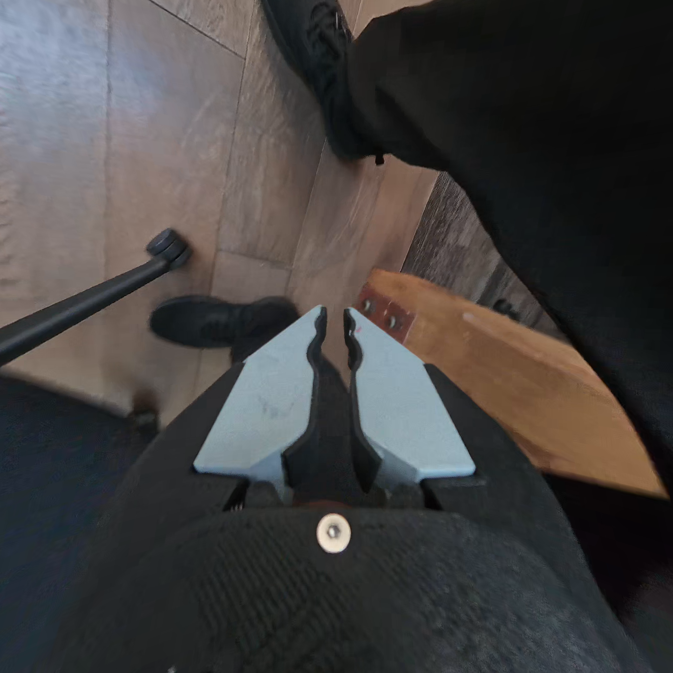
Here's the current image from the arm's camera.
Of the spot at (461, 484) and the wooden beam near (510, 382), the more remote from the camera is the wooden beam near (510, 382).
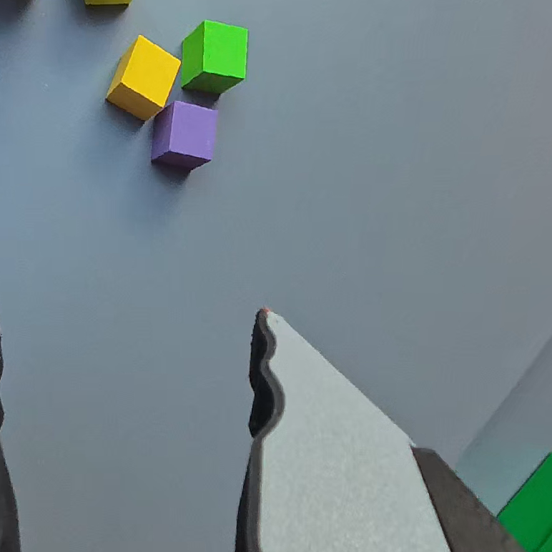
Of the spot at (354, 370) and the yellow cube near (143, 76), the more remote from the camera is the spot at (354, 370).
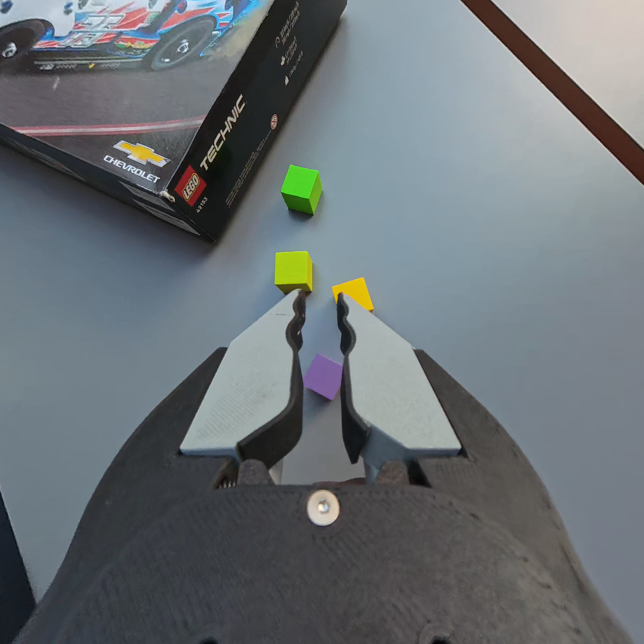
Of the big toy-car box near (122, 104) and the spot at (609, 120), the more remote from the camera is the spot at (609, 120).
